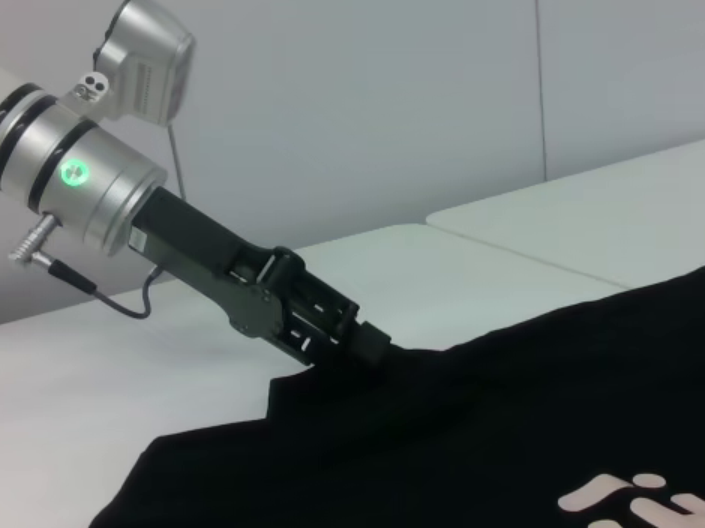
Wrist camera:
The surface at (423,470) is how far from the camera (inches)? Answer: 16.5 inches
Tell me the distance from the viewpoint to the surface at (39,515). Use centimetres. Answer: 43.5 centimetres
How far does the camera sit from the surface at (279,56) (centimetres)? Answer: 81.3 centimetres
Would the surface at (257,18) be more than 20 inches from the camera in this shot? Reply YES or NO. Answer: YES
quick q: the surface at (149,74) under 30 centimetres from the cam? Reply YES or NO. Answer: NO
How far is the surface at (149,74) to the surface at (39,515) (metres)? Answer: 0.253 metres
